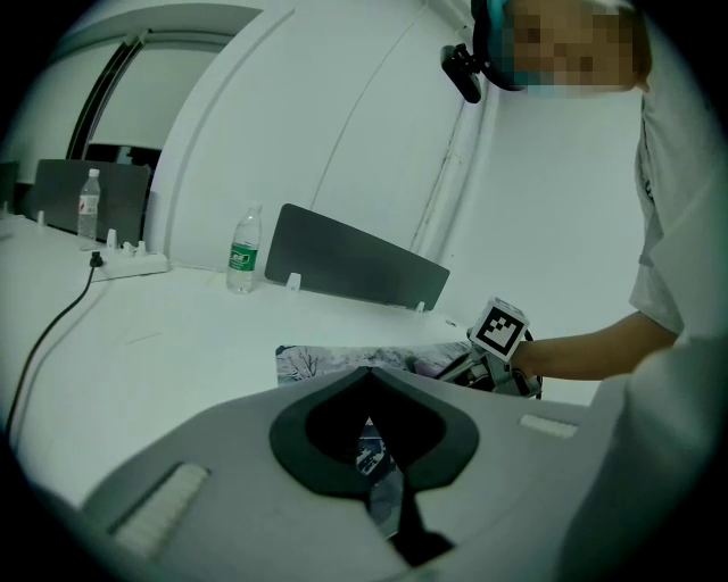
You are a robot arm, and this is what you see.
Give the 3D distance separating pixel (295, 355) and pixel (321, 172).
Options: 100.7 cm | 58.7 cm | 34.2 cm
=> 58.7 cm
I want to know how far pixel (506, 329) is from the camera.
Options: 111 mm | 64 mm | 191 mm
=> 191 mm
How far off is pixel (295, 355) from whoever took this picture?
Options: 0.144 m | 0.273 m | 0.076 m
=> 0.273 m
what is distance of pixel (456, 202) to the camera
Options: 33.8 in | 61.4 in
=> 33.8 in
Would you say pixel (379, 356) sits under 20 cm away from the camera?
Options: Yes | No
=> No
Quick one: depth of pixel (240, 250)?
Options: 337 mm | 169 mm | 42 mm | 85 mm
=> 337 mm
